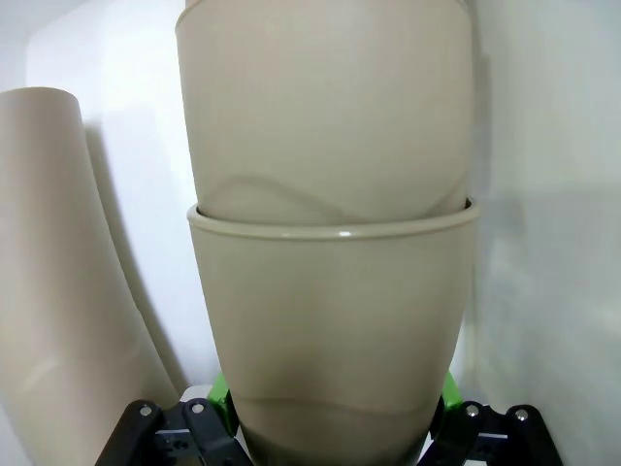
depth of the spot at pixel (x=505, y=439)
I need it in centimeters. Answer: 8.2 cm
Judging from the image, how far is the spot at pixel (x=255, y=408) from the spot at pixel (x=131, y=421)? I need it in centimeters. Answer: 3.8 cm
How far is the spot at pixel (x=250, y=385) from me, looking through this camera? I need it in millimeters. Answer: 85 mm
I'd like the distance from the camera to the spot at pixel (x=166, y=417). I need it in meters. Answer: 0.092 m
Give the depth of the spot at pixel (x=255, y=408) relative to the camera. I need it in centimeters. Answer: 8.8 cm
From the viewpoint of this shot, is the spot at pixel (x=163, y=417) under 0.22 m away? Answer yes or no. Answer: yes
